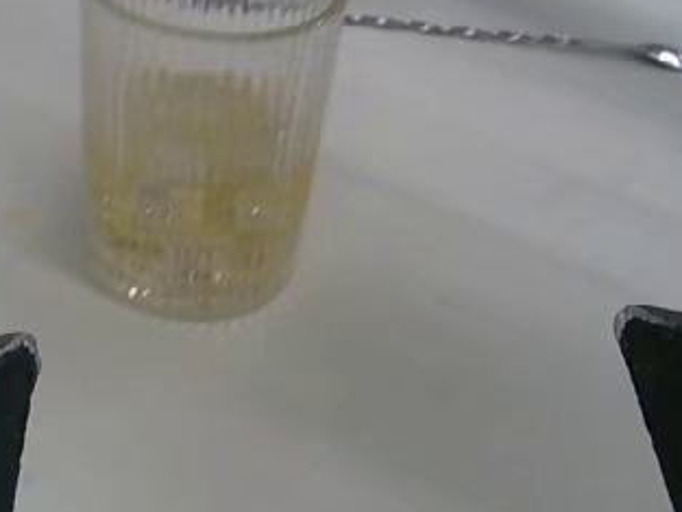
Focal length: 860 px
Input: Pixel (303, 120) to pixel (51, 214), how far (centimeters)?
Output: Pixel (303, 120) and pixel (51, 214) sit about 10.1 cm from each other.
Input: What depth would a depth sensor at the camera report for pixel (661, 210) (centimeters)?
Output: From the lens, pixel (661, 210) is about 33.2 cm away.
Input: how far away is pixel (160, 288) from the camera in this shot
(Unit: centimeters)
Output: Looking through the camera, pixel (160, 288) is about 24.6 cm away.
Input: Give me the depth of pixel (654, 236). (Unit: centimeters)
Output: The camera is separated from pixel (654, 236) by 31.9 cm.
